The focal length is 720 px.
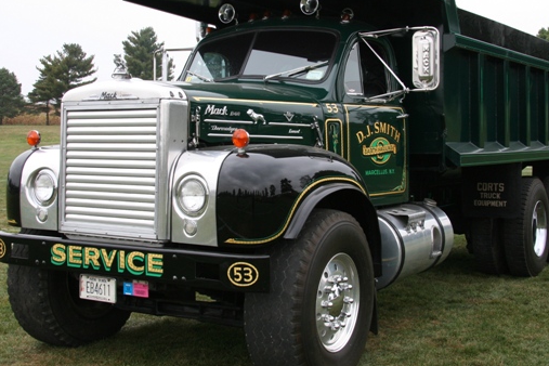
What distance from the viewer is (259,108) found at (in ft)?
16.0

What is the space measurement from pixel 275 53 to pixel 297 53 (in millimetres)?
185

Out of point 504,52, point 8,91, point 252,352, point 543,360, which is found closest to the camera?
point 252,352

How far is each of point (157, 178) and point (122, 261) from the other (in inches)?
21.0

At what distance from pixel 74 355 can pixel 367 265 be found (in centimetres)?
219

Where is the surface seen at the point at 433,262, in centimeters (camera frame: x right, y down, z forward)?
(141, 70, 639)

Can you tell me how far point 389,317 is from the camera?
20.5ft

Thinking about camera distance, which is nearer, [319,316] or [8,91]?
[319,316]

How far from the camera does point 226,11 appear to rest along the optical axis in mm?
6372

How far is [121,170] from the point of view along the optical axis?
447cm

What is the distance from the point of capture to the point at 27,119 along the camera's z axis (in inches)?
2628

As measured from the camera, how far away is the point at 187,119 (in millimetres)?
4451

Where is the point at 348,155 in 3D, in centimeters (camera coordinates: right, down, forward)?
(57, -21, 555)

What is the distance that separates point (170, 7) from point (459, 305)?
388 cm

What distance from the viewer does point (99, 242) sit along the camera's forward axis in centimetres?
454

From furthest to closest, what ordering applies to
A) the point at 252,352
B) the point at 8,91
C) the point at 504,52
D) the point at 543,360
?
the point at 8,91 → the point at 504,52 → the point at 543,360 → the point at 252,352

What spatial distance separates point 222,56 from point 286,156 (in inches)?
85.8

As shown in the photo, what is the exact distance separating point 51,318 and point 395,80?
11.3 feet

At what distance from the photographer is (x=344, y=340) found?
184 inches

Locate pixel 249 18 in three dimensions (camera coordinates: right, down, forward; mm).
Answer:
(-227, -1494, 6526)

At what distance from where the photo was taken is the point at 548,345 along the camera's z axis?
17.5 feet

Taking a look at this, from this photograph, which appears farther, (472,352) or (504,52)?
(504,52)

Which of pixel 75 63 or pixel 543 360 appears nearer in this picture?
pixel 543 360
